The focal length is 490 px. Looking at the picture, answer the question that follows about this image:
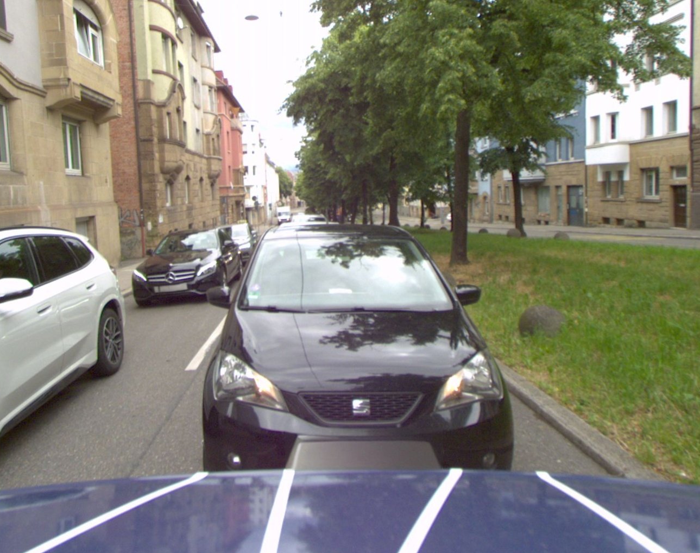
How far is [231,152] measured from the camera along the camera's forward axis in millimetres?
44998

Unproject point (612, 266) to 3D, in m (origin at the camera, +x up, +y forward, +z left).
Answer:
(0.26, 11.02, -5.25)

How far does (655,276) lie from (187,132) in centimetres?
2516

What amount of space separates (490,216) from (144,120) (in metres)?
37.4

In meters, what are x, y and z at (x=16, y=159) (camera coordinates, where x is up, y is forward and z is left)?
(2.72, 10.58, 7.98)

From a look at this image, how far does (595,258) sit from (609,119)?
20.9 metres

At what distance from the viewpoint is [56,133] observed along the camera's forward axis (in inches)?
484

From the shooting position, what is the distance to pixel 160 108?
69.3 ft

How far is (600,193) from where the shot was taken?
3232 cm

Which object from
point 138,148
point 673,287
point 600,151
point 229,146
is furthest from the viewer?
point 229,146

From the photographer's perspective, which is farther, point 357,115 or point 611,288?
point 357,115

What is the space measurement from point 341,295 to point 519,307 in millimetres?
4144

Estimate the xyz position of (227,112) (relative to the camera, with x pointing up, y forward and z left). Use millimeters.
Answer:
(15663, 44902, 12147)

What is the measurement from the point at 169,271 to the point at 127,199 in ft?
47.1

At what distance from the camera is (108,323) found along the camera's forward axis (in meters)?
5.29

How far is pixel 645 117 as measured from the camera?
91.2 feet

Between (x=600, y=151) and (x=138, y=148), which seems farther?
(x=600, y=151)

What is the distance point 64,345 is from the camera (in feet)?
13.3

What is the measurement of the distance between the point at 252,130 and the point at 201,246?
61248 millimetres

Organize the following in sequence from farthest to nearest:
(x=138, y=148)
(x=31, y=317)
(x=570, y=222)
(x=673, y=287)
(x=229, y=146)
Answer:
1. (x=229, y=146)
2. (x=570, y=222)
3. (x=138, y=148)
4. (x=673, y=287)
5. (x=31, y=317)

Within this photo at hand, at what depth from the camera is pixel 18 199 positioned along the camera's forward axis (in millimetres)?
10571

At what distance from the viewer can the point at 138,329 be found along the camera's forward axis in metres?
7.88

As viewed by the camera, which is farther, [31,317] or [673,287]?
[673,287]
